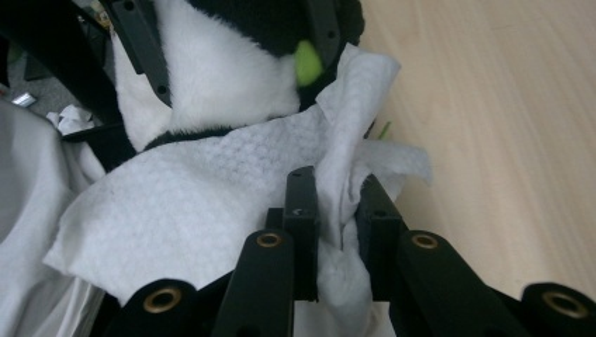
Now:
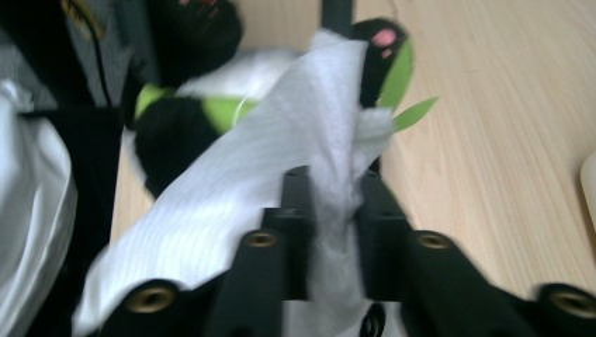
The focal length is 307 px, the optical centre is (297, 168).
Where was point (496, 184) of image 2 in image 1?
[538, 158]
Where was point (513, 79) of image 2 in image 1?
[559, 27]
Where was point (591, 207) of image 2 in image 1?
out of view
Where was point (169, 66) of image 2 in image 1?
moved
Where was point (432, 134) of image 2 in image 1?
[454, 108]
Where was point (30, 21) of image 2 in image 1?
[64, 54]
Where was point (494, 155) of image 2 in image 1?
[533, 123]
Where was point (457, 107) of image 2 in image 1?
[485, 73]
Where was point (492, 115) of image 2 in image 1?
[531, 76]
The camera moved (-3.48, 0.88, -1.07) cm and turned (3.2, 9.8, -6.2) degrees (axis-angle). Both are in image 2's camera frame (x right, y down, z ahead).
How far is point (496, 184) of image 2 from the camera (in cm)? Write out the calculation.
Same point in image 1: (538, 158)
Lens distortion: small
Corrected for the turn = (538, 158) rotated by (-3.2, -9.8, 6.2) degrees = (462, 196)
Disparity in x = 462 - 496 = -34 px
Pixels from centre = 462 - 297 = 165 px
Depth = (focal length * move right - pixels from centre * move ahead) / disparity = (307 * (-3.48) - 165 * (-1.07)) / (-34) = (-1068.36 - (-176.55)) / (-34) = -891.81 / (-34) = 26.2 cm
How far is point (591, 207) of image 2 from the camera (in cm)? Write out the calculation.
Same point in image 1: out of view, so can't triangulate
Depth by eye ≈ 24.9 cm
